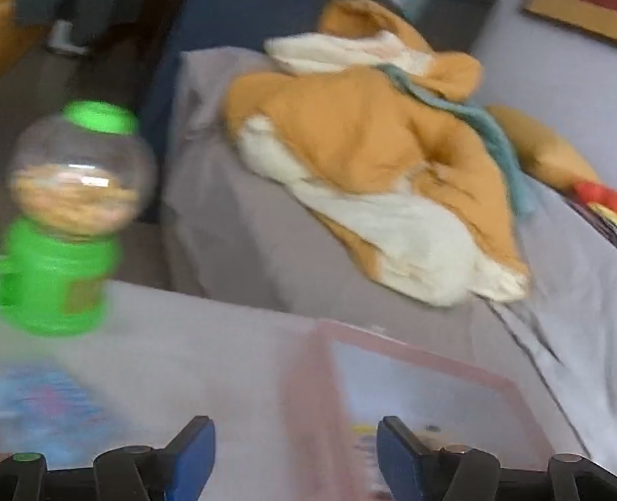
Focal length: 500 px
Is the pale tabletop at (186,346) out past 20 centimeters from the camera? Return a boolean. True
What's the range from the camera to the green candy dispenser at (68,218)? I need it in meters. Approx. 0.280 meters.
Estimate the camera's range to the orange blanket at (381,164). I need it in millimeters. Approx. 957 millimeters.
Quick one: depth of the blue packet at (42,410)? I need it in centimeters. Approx. 21.9 centimeters.
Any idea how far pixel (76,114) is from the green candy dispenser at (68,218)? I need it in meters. Approx. 0.063 meters.
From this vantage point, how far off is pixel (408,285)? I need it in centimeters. Approx. 81.4 centimeters.
